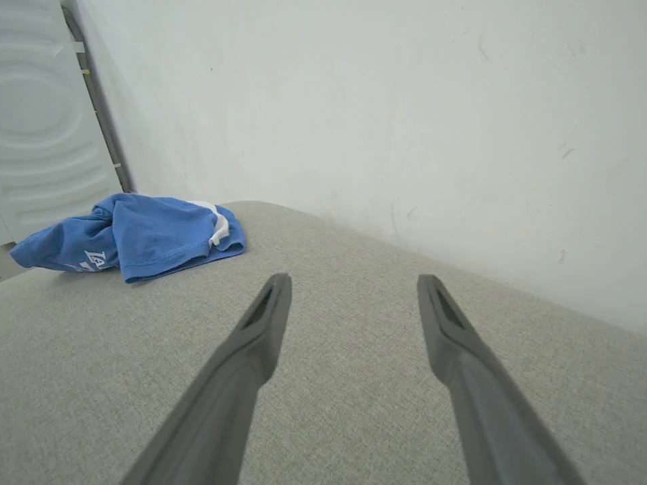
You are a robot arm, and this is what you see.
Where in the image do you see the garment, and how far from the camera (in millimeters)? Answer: column 136, row 236, 373 mm
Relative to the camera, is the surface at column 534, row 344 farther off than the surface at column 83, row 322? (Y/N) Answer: N
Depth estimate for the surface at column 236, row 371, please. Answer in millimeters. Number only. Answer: 76
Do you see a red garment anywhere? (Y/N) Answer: N
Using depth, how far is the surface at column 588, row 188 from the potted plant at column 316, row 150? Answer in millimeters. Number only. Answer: not in this picture
